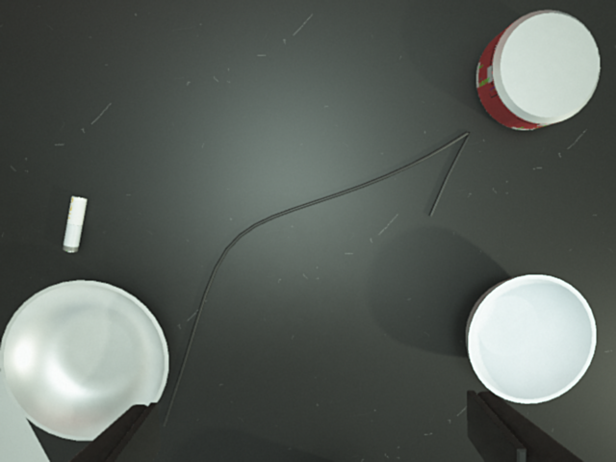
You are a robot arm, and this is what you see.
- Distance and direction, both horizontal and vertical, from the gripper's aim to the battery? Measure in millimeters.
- Left by 187 millimeters and up by 47 millimeters.
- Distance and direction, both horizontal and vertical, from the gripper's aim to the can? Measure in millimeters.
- Right by 174 millimeters and up by 164 millimeters.
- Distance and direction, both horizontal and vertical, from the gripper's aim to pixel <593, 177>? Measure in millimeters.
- Right by 248 millimeters and up by 86 millimeters.
